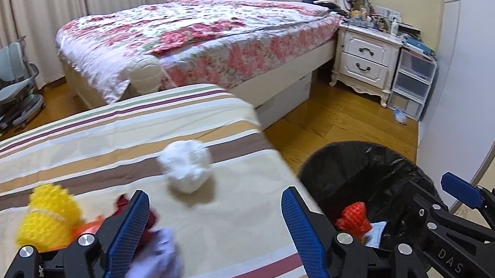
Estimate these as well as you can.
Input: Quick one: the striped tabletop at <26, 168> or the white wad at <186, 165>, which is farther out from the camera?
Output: Between the white wad at <186, 165> and the striped tabletop at <26, 168>, the object deeper in the scene is the striped tabletop.
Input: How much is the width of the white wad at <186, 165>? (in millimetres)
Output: The white wad at <186, 165> has a width of 46 millimetres.
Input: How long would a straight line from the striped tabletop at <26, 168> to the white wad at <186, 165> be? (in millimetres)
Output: The 3D distance between the striped tabletop at <26, 168> and the white wad at <186, 165> comes to 256 millimetres.
